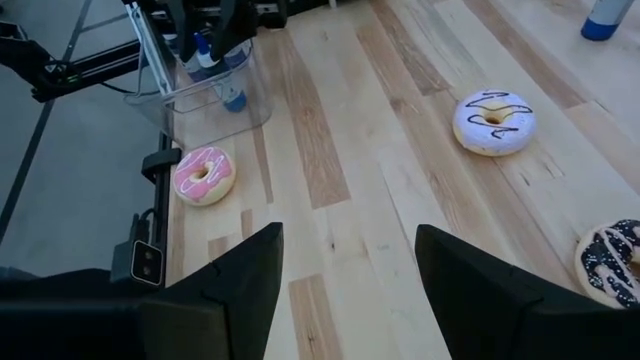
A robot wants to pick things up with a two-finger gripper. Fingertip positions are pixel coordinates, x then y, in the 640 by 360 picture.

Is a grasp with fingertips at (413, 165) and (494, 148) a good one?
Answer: No

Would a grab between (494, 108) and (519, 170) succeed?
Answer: No

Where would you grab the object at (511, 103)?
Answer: [[454, 148], [538, 135]]

